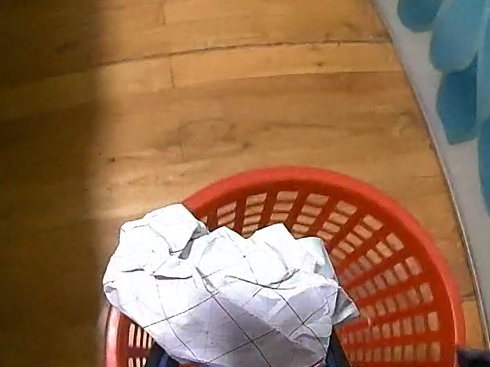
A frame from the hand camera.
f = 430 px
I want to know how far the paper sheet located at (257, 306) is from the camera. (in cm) The paper sheet located at (257, 306) sits about 9.6 cm away.
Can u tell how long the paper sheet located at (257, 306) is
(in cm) That's around 6.3 cm.
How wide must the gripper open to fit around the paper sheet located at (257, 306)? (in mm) Maybe 31 mm.
